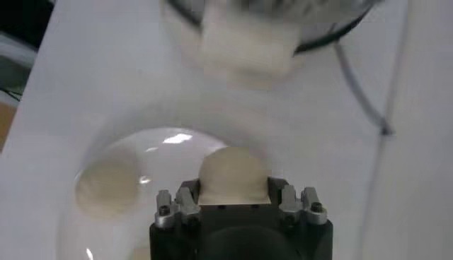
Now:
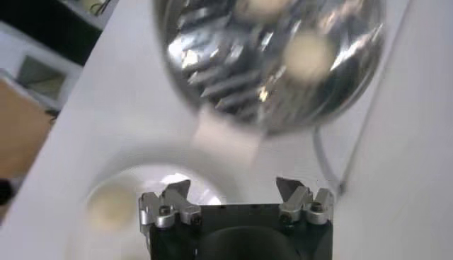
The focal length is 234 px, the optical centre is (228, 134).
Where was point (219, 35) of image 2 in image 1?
out of view
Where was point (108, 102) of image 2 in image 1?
[86, 61]
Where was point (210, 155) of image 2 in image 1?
[223, 109]
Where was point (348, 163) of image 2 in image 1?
[391, 97]
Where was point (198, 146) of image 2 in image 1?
[207, 100]
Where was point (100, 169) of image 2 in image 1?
[88, 145]
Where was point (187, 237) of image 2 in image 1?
on the gripper
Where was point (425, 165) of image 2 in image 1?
out of view
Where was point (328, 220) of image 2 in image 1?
on the gripper
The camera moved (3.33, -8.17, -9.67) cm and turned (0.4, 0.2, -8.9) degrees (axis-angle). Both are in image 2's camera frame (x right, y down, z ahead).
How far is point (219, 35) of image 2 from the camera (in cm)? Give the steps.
Same point in image 1: out of view, so can't triangulate
Depth by eye ≈ 34.6 cm
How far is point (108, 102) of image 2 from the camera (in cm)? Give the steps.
Same point in image 1: (86, 61)
Lens distortion: small
Without the rotation = (86, 61) rotated by (-0.4, -0.2, 8.9) degrees = (98, 42)
Shift in y = 42 − 102 = -60 px
Pixels from centre = 42 − 134 = -92 px
Depth = (focal length × move down − pixels from centre × move ahead) / shift = (234 × (-8.17) − (-92) × (-9.67)) / (-60) = (-1911.78 − 889.64) / (-60) = -2801.42 / (-60) = 46.7 cm
